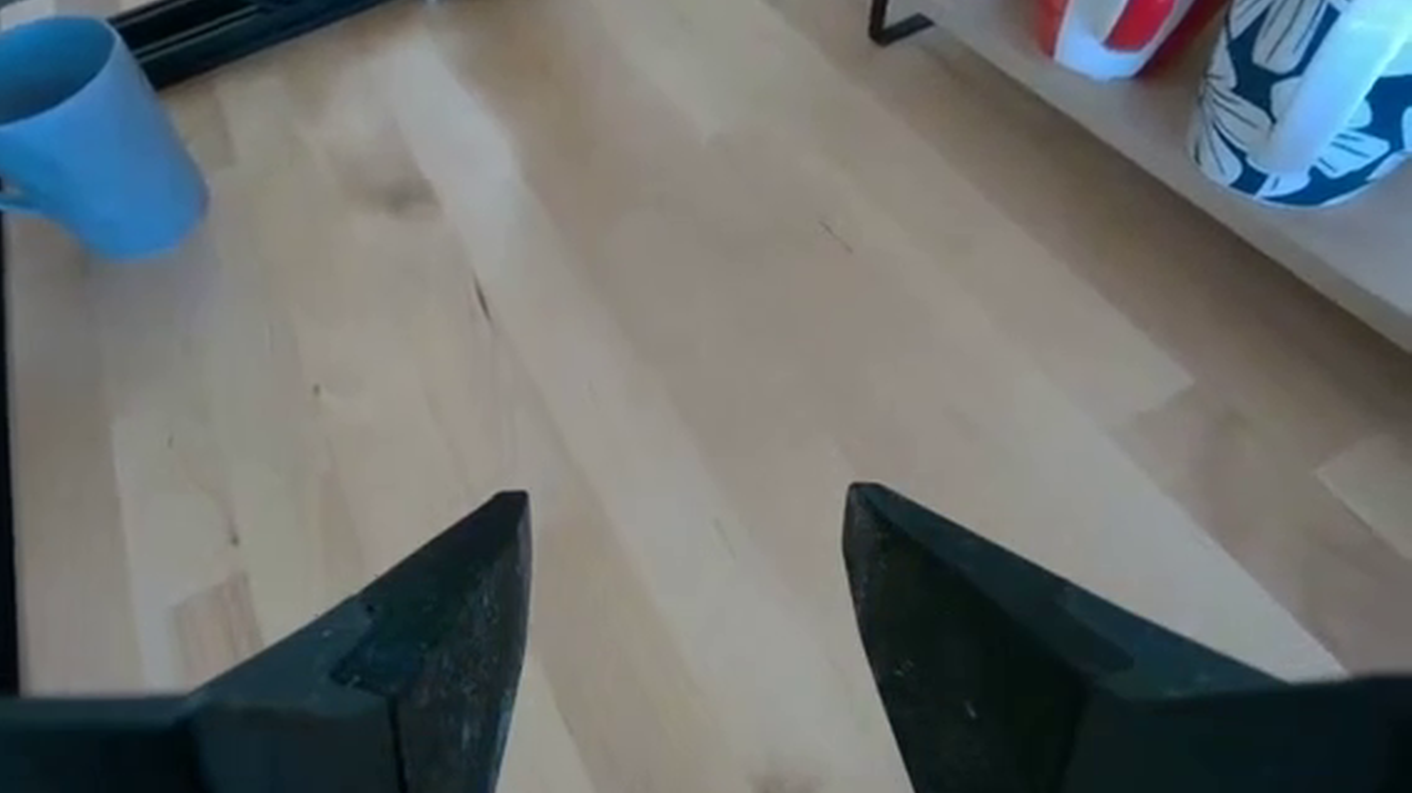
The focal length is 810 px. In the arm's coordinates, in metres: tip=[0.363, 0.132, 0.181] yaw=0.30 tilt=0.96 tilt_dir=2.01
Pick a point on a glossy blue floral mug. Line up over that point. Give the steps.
Glossy blue floral mug: pixel (1303, 103)
Spot straight below the gripper: (757, 766)
Error right in the image: about 0.204 m
Error up in the image: about 0.188 m
Image right, in the arm's axes = (cos(yaw), sin(yaw)) = (cos(0.30), sin(0.30)) = (0.955, 0.296)
Image up, in the arm's axes = (-sin(yaw), cos(yaw)) = (-0.296, 0.955)
Move = error right * image right + error up * image up = 0.204 * (0.955, 0.296) + 0.188 * (-0.296, 0.955) = (0.139, 0.240) m
Target = tip + move = (0.363, 0.132) + (0.139, 0.240) = (0.502, 0.372) m
Distance to move = sqrt(0.139^2 + 0.240^2) = 0.277 m
Lined up to begin with (within 0.02 m)? 0.277 >= 0.02, so no
